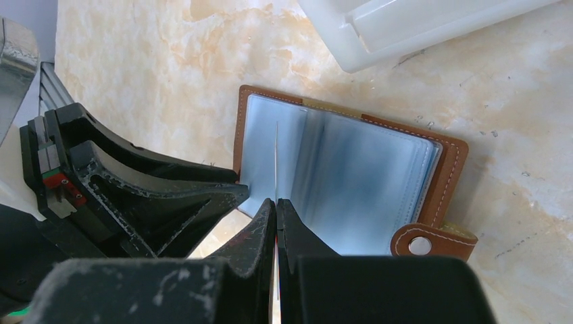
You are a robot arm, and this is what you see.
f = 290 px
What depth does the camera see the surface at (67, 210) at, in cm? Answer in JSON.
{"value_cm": 12.2}
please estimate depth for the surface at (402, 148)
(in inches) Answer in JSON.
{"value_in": 5.7}
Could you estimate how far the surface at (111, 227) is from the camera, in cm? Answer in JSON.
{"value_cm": 14.8}
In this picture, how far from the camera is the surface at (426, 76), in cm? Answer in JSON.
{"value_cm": 15.0}
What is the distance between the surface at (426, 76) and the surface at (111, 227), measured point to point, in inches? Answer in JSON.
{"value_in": 7.1}
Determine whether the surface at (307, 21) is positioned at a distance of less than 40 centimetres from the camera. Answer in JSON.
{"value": true}
